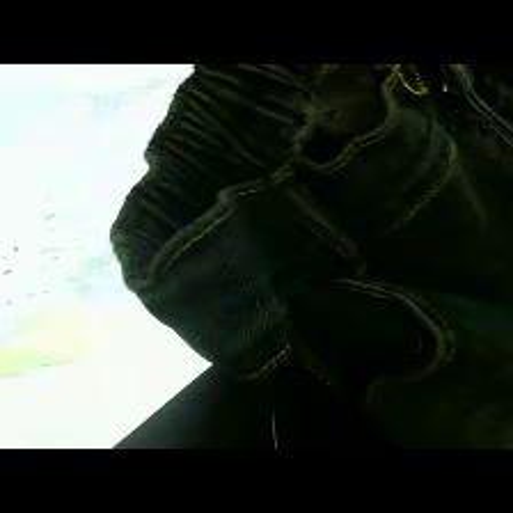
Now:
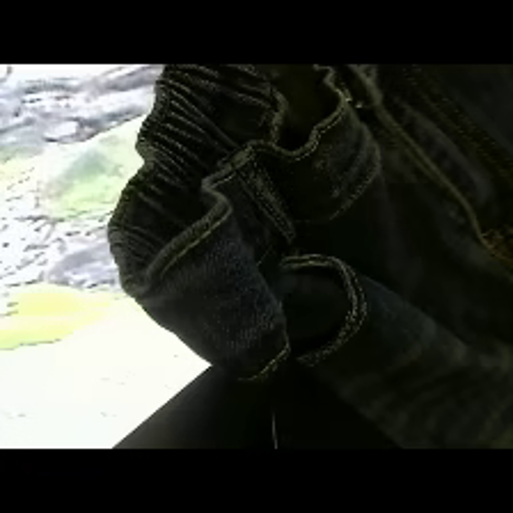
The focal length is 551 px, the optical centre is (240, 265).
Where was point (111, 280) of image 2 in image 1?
hidden
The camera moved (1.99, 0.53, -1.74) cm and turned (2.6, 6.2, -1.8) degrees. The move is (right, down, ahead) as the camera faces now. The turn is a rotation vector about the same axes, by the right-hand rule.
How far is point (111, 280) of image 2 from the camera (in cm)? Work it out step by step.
In image 1: hidden, so can't triangulate
Depth ≈ 23.4 cm
